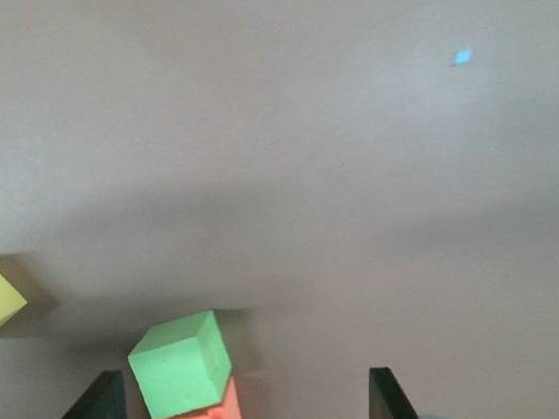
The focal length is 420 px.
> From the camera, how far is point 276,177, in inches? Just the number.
14.2
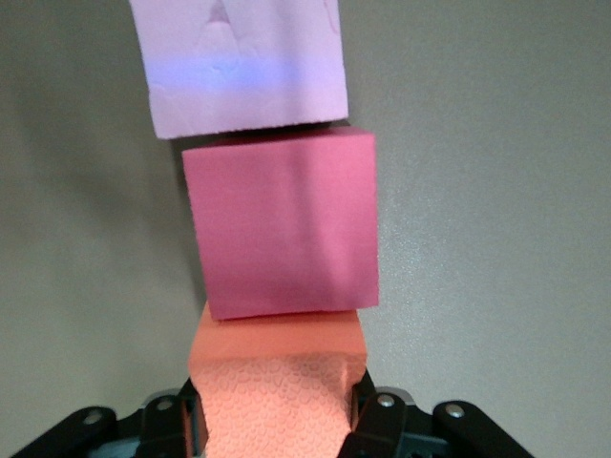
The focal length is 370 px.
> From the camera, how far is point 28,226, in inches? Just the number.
7.1
